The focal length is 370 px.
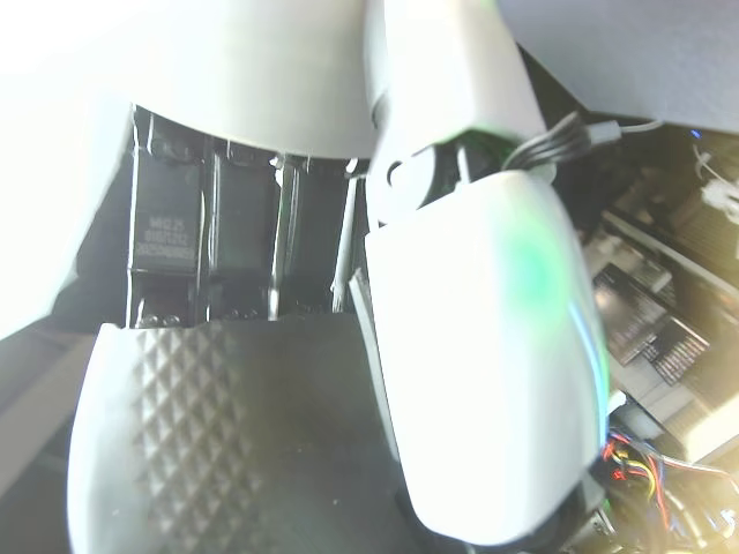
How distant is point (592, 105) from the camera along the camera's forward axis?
705 mm

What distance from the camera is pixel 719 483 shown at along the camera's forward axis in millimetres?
422
